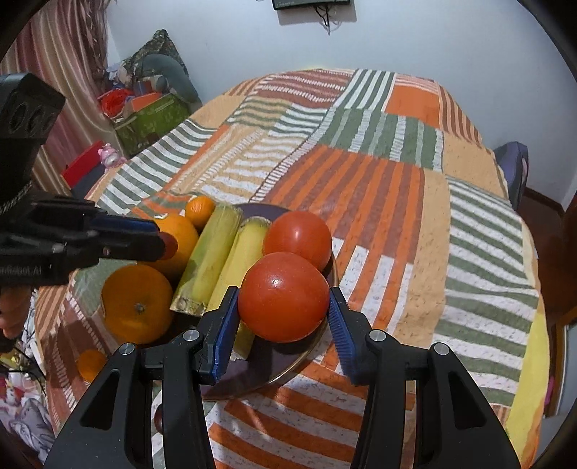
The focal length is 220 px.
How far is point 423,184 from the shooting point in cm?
22.3

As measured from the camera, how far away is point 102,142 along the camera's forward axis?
75.3 centimetres

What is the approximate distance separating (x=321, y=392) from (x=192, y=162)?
15.26 inches

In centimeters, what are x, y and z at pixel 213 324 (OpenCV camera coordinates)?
(-2.8, 3.5, 8.5)

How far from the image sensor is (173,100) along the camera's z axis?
1227 millimetres

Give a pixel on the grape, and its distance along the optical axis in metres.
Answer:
(170,247), 0.136 metres

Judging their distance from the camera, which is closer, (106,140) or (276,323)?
(276,323)

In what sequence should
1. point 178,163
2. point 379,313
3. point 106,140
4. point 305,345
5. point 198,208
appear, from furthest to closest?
point 106,140, point 178,163, point 198,208, point 379,313, point 305,345

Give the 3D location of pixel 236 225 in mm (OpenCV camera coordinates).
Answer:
(-42, -13, 201)

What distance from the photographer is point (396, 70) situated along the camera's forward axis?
0.80m

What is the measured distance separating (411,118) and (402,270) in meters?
0.31

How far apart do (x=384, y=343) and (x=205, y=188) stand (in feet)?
0.91

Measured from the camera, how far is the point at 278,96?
1.349 feet

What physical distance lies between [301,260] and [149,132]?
153.6cm

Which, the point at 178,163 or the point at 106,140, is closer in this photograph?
the point at 178,163

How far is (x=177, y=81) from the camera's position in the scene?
1129mm

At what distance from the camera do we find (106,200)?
1.061 feet

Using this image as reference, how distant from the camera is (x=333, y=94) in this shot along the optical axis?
16.03 inches
